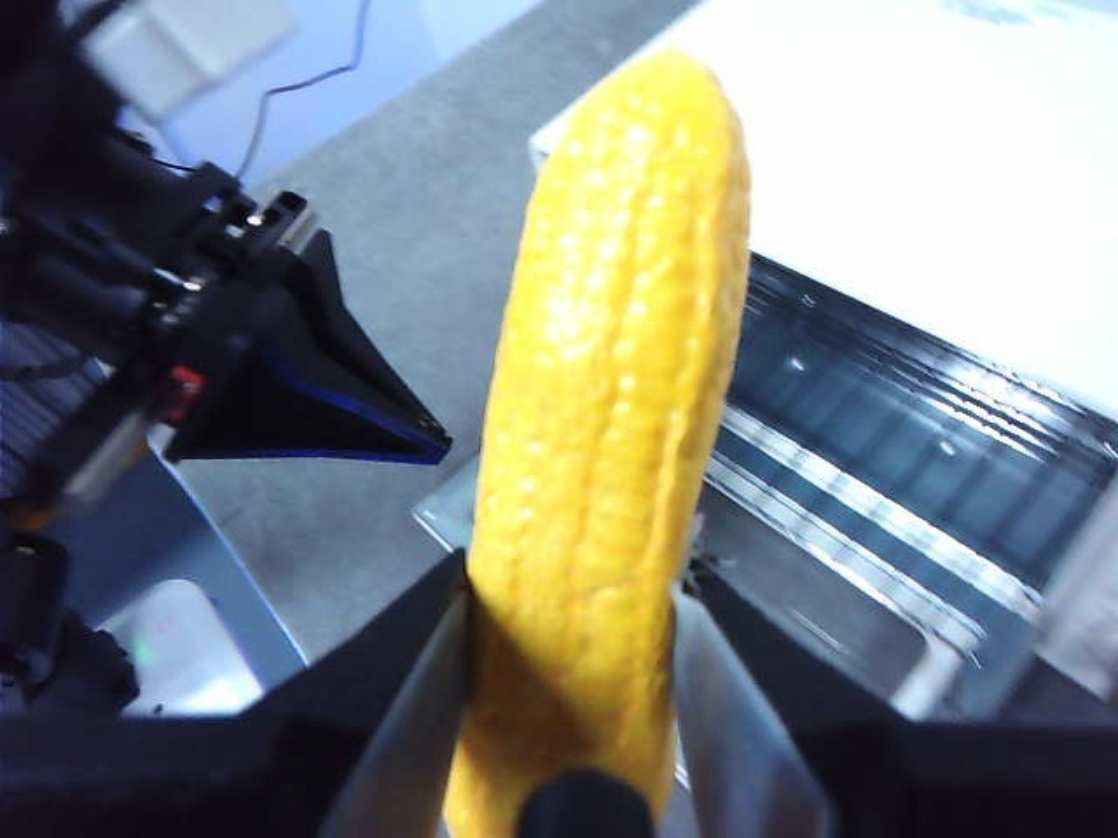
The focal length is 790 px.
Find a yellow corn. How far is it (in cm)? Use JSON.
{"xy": [612, 402], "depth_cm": 10.2}
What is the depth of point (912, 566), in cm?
39.8
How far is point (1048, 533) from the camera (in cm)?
38.7
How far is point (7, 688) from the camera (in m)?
0.396
